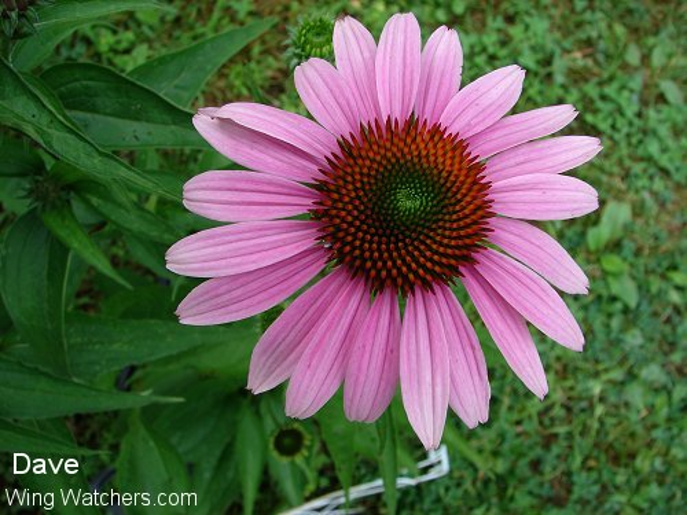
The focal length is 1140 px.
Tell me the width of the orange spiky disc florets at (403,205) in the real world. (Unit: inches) 1.7
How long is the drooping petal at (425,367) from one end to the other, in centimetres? 3.9
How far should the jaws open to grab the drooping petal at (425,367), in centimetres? 1.2
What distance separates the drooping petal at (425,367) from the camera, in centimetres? 27.7
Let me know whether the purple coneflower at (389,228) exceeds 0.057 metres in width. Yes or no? Yes.
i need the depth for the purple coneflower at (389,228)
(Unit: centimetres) 29.0
